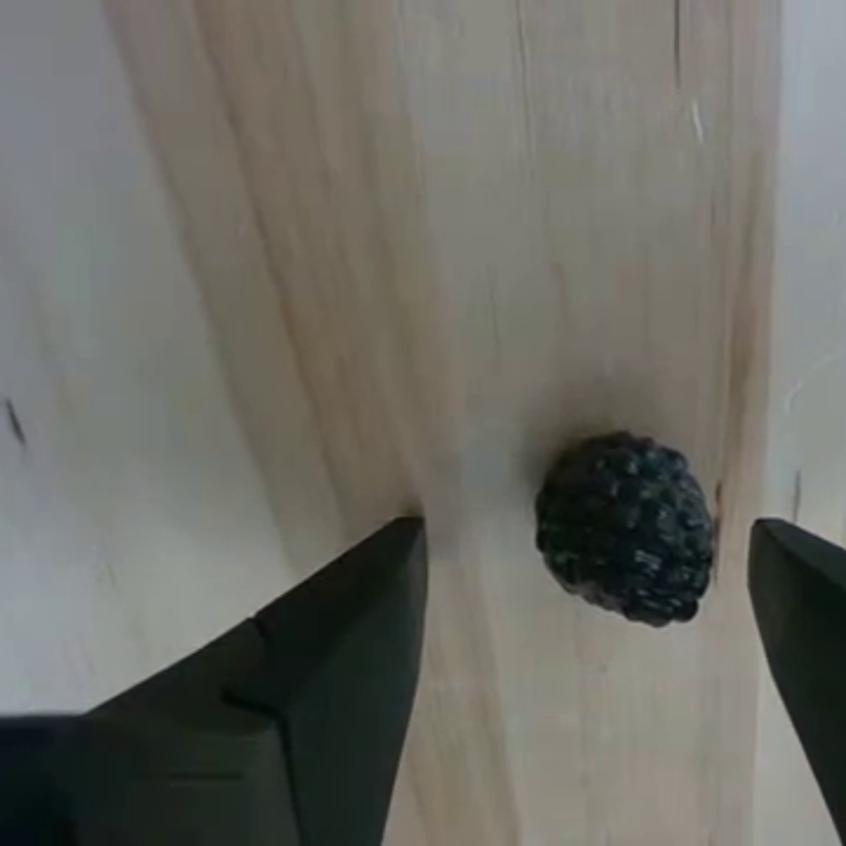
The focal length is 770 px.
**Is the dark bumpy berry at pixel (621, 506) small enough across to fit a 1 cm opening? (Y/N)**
N

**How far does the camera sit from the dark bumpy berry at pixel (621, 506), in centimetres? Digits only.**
9.3

